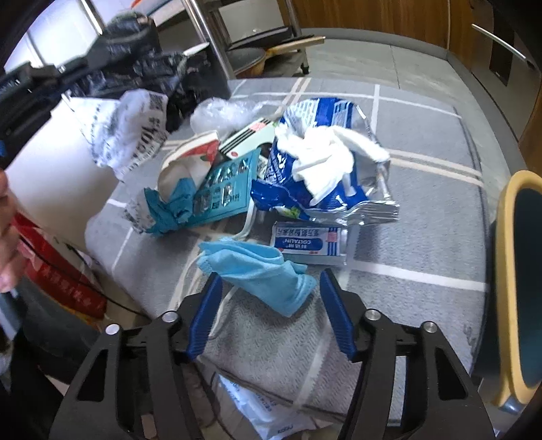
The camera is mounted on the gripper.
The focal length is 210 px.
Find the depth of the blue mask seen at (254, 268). 0.111m
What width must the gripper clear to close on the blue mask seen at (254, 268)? 0.029m
